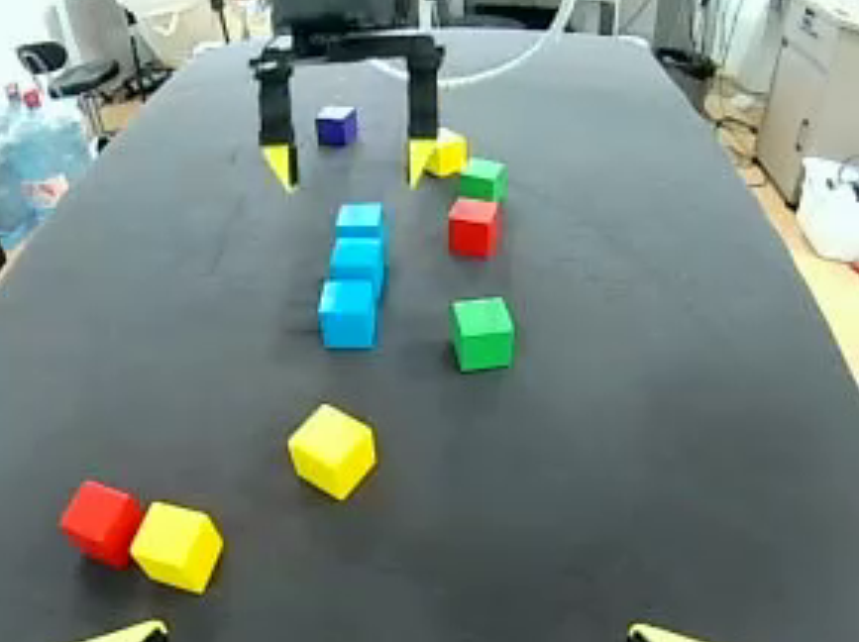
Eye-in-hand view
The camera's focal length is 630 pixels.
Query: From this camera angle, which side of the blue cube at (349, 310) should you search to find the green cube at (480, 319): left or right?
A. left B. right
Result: B
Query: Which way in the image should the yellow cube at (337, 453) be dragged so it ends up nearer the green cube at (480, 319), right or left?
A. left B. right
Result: B
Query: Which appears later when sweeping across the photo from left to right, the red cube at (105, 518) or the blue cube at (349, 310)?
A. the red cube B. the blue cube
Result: B
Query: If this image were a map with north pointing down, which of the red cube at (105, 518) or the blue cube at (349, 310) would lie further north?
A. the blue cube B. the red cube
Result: B
